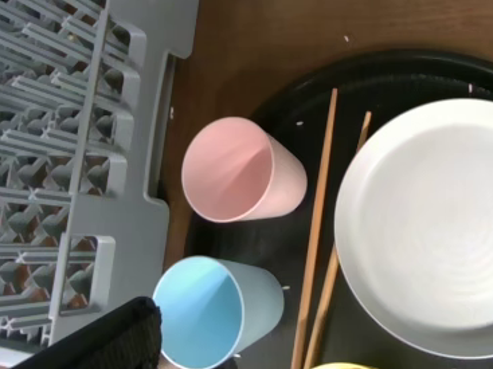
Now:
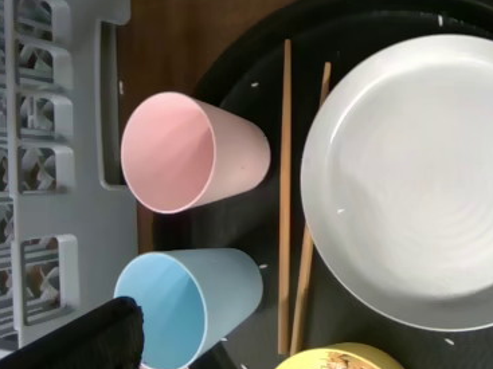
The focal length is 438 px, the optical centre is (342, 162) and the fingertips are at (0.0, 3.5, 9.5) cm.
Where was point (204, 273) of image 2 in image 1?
[243, 280]
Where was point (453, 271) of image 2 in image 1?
[464, 305]
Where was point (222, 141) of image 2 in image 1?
[277, 164]
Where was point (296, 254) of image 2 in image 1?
[319, 278]
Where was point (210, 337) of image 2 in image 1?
[242, 340]
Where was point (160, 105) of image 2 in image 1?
[227, 126]
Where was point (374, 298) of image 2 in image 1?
[390, 322]
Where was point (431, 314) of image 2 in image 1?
[442, 342]
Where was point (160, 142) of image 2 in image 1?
[218, 159]
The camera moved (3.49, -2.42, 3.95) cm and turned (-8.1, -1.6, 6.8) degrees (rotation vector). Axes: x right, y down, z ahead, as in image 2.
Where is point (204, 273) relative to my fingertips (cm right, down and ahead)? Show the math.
Same point in image 1: (243, 280)
Lens distortion: small
Corrected for the turn = (243, 280) rotated by (8.1, 1.6, -6.8) degrees = (269, 225)
Parallax in x = 269 - 204 = 65 px
Pixels from centre = 269 - 342 = -73 px
Depth = (focal length · move right - pixels from centre · move ahead) / parallax = (438 · 3.49 - (-73) · 3.95) / 65 = (1528.62 - (-288.35)) / 65 = 1816.97 / 65 = 28.0 cm
Right of the camera = (x - centre x) · depth / focal length = (204 - 342) · 28.0 / 438 = -8.8 cm
Down from the camera = (y - centre y) · depth / focal length = (273 - 162) · 28.0 / 438 = 7.1 cm
From the fingertips = (right, down, depth) - fingertips = (-8.8, 7.1, 28.0) - (0.0, 3.5, 9.5) = (-8.8, 3.6, 18.5) cm
Between the fingers? no
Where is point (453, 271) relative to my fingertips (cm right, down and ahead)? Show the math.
Same point in image 1: (464, 305)
Lens distortion: small
Corrected for the turn = (464, 305) rotated by (8.1, 1.6, -6.8) degrees = (485, 225)
Parallax in y = 225 - 271 = -46 px
Pixels from centre = 225 - 162 = 63 px
Depth = (focal length · move down - pixels from centre · move ahead) / parallax = (438 · (-2.42) - 63 · 3.95) / (-46) = (-1059.96 - 248.85) / (-46) = -1308.81 / (-46) = 28.5 cm
Right of the camera = (x - centre x) · depth / focal length = (453 - 342) · 28.5 / 438 = 7.2 cm
Down from the camera = (y - centre y) · depth / focal length = (271 - 162) · 28.5 / 438 = 7.1 cm
From the fingertips = (right, down, depth) - fingertips = (7.2, 7.1, 28.5) - (0.0, 3.5, 9.5) = (7.2, 3.6, 19.0) cm
Between the fingers? no
